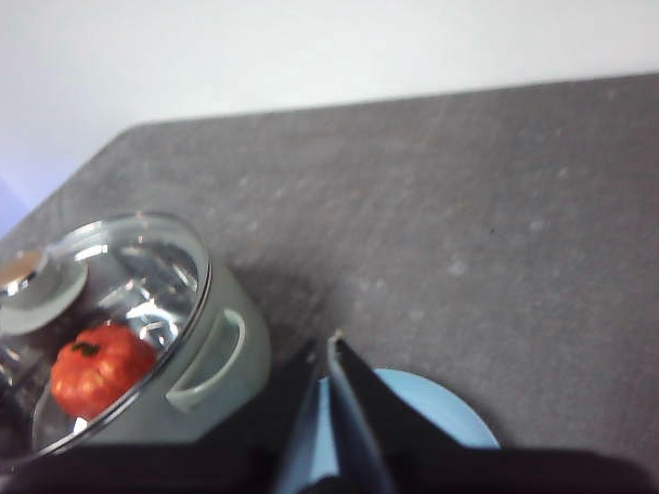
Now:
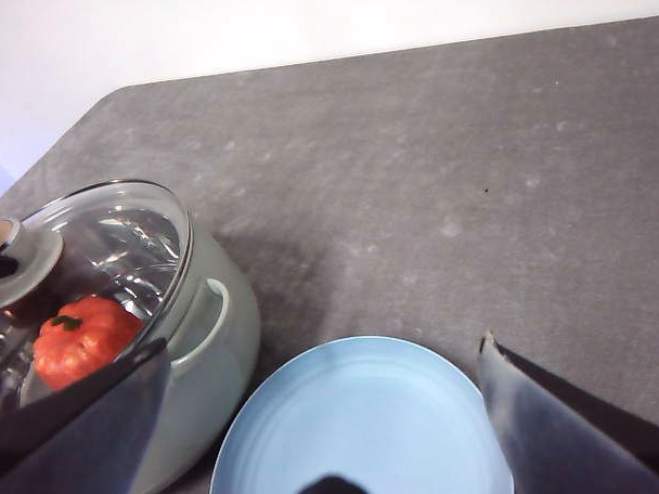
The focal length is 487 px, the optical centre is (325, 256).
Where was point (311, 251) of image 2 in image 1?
[321, 285]
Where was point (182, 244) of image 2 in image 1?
[201, 277]
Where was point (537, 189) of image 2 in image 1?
[540, 231]
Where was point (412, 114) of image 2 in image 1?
[420, 157]
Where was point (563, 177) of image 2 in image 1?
[565, 221]
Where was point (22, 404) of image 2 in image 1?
[35, 425]
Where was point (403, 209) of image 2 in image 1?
[411, 247]
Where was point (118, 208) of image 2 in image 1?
[139, 240]
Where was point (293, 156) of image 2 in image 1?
[304, 194]
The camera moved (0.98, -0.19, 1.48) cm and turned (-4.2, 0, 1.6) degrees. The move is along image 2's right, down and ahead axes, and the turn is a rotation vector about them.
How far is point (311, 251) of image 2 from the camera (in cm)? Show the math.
In image 1: (321, 285)
Lens distortion: small
Corrected for the turn = (321, 285) rotated by (4.2, 0, -1.6) degrees = (321, 249)
Parallax in x = 321 - 311 = 10 px
Pixels from centre = 321 - 325 = -4 px
Depth = (focal length * move right - pixels from centre * move ahead) / parallax = (487 * 0.98 - (-4) * 1.48) / 10 = (477.26 - (-5.92)) / 10 = 483.18 / 10 = 48.3 cm
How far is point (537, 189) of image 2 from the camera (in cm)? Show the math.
In image 1: (540, 231)
Lens distortion: small
Corrected for the turn = (540, 231) rotated by (4.2, 0, -1.6) degrees = (540, 189)
Parallax in x = 540 - 537 = 3 px, too small to triangulate
Depth by eye: about 44.3 cm
